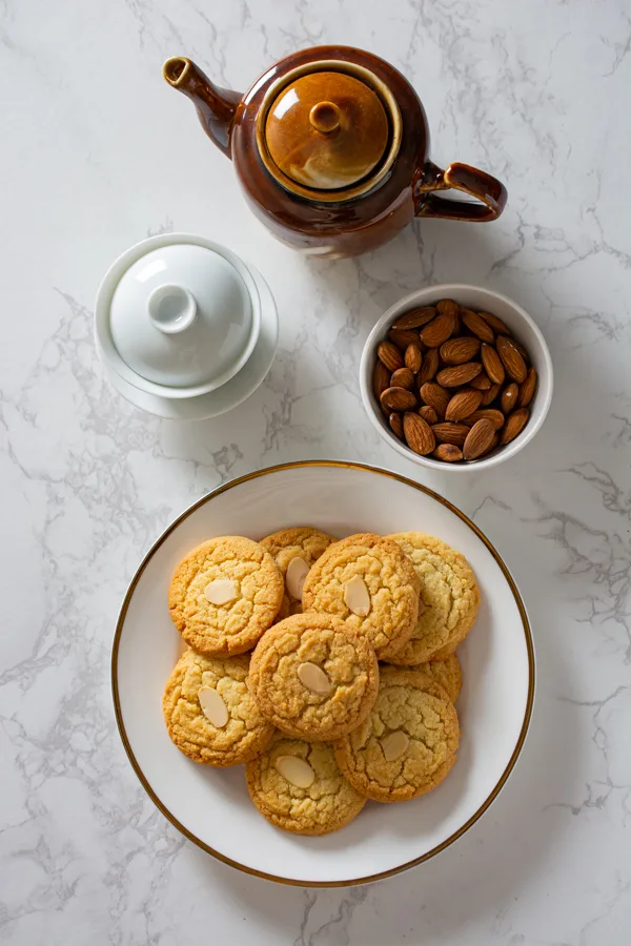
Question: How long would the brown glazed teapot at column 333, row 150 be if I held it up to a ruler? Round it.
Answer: ~0.18 m

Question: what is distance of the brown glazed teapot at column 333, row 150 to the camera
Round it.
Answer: ~0.54 m

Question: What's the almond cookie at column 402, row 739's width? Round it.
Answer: ~0.07 m

